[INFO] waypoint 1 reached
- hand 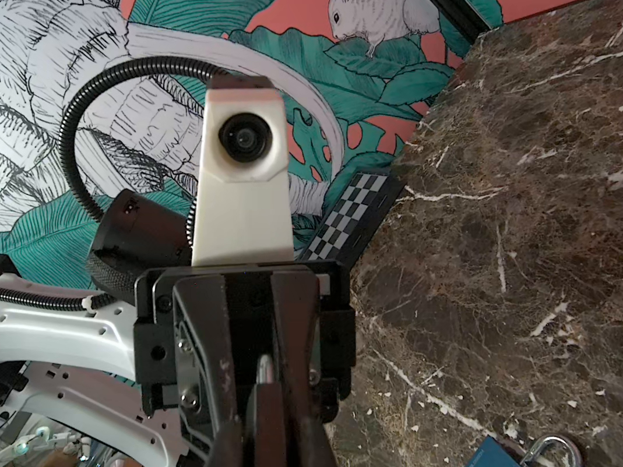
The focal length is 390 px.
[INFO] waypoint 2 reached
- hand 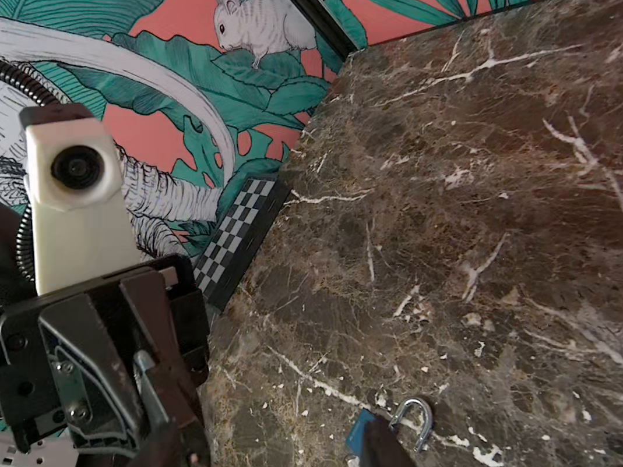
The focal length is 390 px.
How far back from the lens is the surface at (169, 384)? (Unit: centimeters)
13.0 cm
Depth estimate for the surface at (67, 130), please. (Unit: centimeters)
15.2 cm
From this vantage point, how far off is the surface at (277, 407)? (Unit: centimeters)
47.0 cm
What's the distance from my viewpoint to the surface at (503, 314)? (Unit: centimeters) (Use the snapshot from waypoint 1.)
41.2 cm
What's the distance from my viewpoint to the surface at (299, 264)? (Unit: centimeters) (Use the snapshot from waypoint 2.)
57.9 cm
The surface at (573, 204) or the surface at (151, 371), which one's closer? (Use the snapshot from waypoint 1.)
The surface at (151, 371)
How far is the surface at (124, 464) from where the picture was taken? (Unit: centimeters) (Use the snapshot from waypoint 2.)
44.2 cm
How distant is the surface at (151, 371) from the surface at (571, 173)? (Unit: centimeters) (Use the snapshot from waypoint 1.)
44.6 cm
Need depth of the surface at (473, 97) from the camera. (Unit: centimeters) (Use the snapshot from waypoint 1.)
66.1 cm
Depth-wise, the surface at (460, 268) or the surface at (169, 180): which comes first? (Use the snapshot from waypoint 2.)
The surface at (460, 268)
